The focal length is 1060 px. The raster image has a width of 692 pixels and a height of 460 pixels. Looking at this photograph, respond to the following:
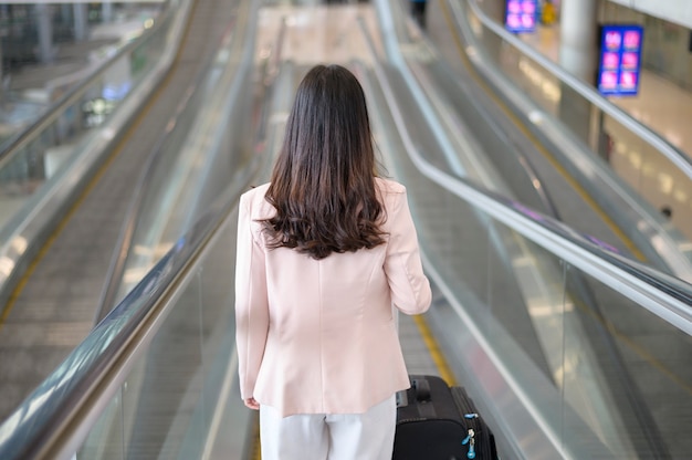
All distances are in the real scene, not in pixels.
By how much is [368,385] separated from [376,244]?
37 cm

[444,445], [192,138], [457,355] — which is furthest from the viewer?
[192,138]

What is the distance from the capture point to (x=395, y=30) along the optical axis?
1727 cm

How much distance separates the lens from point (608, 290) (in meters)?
3.65

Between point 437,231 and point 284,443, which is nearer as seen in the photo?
point 284,443

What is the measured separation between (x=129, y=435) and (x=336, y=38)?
16.8m

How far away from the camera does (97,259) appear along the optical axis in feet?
29.6

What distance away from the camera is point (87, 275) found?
8664mm

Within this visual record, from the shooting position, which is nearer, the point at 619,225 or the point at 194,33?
the point at 619,225

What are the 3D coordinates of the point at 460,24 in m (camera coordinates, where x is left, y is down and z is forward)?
(-1.75, -3.14, 16.28)

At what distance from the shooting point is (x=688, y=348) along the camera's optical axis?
3.04 m

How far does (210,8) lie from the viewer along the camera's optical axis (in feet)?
62.3

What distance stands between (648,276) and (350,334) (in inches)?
42.0

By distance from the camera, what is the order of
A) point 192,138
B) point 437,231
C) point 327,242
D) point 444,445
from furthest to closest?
point 192,138 → point 437,231 → point 444,445 → point 327,242

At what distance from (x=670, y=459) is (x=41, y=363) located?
5.05 m

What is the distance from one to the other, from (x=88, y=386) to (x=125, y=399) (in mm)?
712

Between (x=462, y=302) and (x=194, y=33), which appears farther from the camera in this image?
(x=194, y=33)

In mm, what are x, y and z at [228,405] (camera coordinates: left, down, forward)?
(542, 806, 4887)

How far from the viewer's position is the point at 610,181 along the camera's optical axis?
354 inches

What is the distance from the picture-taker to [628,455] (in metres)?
3.46

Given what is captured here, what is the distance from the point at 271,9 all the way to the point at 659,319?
17818 millimetres

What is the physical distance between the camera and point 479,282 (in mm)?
6156

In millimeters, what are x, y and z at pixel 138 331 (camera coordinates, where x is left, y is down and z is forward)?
(541, 264, 2771)
